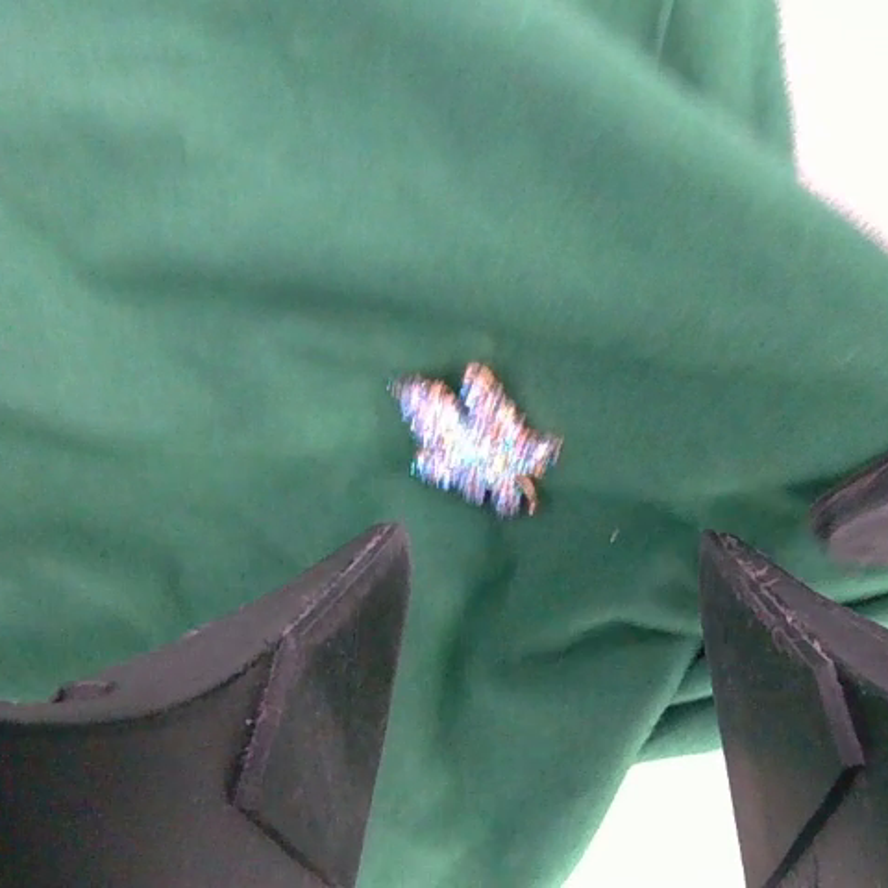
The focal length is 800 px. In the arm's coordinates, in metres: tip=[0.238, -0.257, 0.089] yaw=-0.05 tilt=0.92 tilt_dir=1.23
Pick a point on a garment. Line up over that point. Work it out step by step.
Garment: at (111, 241)
Spot straight below the gripper: (474, 518)
Gap right in the picture ~ -0.082 m
Gap up in the picture ~ 0.065 m
Picture right, in the arm's axes = (cos(yaw), sin(yaw)) = (cos(-0.05), sin(-0.05)) = (0.999, -0.050)
Picture up, in the arm's axes = (-sin(yaw), cos(yaw)) = (0.050, 0.999)
Move = gap right * picture right + gap up * picture up = -0.082 * (0.999, -0.050) + 0.065 * (0.050, 0.999) = (-0.079, 0.069) m
New position = tip + move = (0.238, -0.257) + (-0.079, 0.069) = (0.159, -0.188) m
Distance to move = sqrt((-0.079)**2 + 0.069**2) = 0.105 m
Lined up before moving (within 0.02 m)? 0.105 >= 0.02, so no
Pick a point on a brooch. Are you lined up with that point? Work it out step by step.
Brooch: at (474, 444)
Spot straight below the gripper: (474, 518)
Gap right in the picture ~ -0.001 m
Gap up in the picture ~ 0.018 m
Picture right, in the arm's axes = (cos(yaw), sin(yaw)) = (cos(-0.05), sin(-0.05)) = (0.999, -0.050)
Picture up, in the arm's axes = (-sin(yaw), cos(yaw)) = (0.050, 0.999)
Move = gap right * picture right + gap up * picture up = -0.001 * (0.999, -0.050) + 0.018 * (0.050, 0.999) = (0.000, 0.018) m
New position = tip + move = (0.238, -0.257) + (0.000, 0.018) = (0.238, -0.239) m
Distance to move = sqrt(0.000**2 + 0.018**2) = 0.018 m
Lined up (within 0.02 m)? 0.018 < 0.02, so yes
